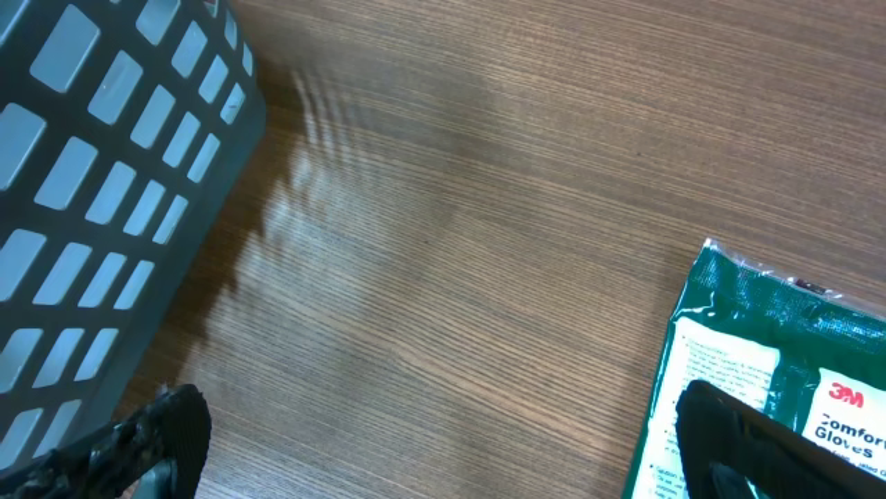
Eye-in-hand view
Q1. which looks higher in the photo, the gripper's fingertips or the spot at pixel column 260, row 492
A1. the gripper's fingertips

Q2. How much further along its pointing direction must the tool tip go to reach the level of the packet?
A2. 12.0 centimeters

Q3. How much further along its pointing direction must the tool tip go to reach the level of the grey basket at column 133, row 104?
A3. 11.8 centimeters

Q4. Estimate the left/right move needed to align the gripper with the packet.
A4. 17.2 centimeters to the right

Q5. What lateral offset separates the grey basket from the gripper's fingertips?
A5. 12.6 centimeters to the left

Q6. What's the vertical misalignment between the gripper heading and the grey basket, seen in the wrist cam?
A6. 4.6 centimeters up

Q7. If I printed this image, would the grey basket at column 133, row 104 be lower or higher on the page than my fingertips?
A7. higher

